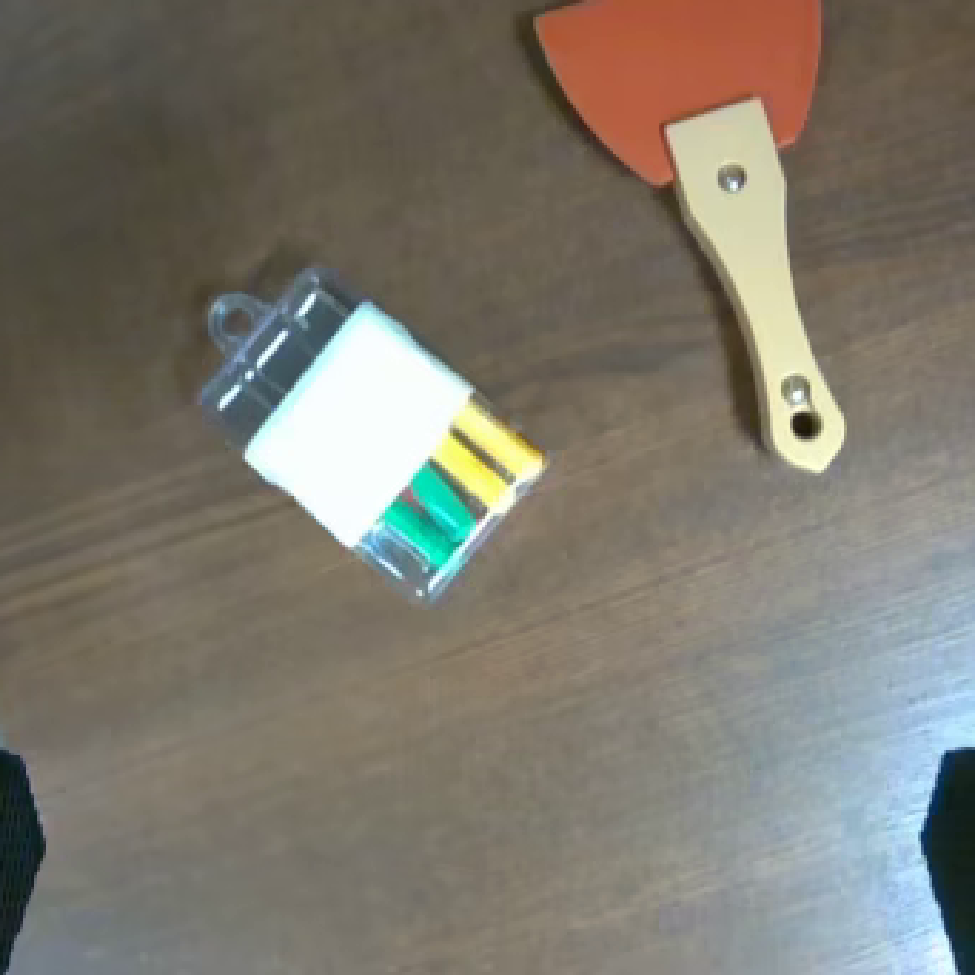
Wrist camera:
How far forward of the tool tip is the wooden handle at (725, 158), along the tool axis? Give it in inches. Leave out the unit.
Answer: 10.4
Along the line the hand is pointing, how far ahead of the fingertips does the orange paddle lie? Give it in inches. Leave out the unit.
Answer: 11.2
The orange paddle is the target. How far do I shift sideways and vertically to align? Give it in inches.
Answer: right 2.9, up 2.6
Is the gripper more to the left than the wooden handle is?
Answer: yes
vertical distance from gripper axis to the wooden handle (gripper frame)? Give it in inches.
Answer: up 1.3
